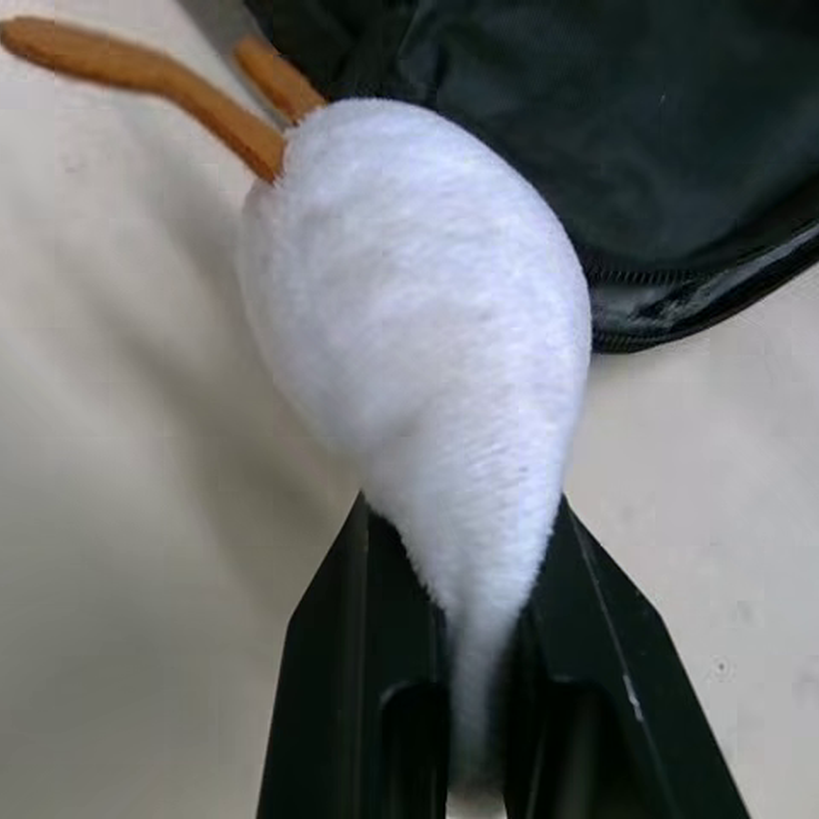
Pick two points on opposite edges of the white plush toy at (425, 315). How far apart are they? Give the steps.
True span ≈ 3.6 cm
Opposite edges: (287, 397), (564, 235)
Span in the image = sqrt((564 - 287)^2 + (397 - 235)^2) = 321 px
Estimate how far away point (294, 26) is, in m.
0.151
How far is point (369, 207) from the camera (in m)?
0.070
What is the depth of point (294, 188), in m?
0.073
